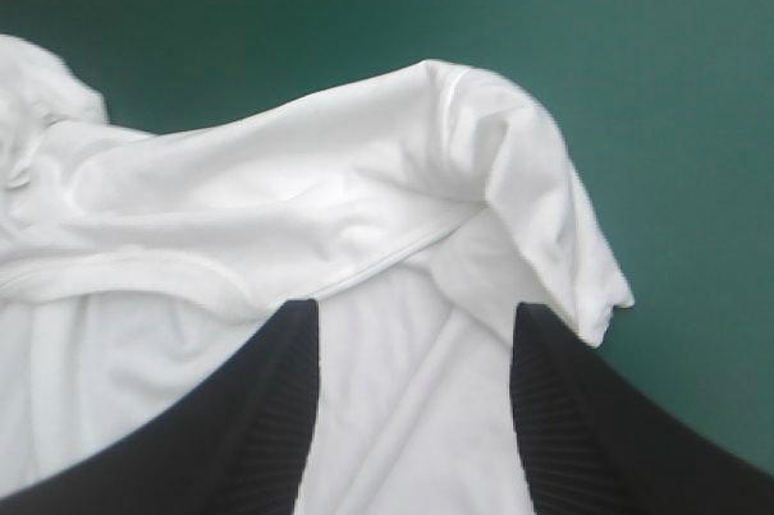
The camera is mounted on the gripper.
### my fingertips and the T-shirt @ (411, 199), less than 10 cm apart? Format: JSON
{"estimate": false}

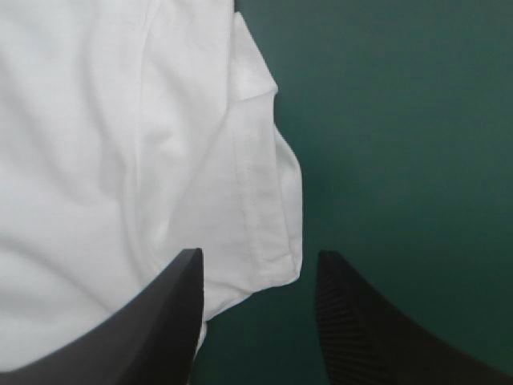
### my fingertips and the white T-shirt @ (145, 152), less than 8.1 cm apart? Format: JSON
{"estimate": false}

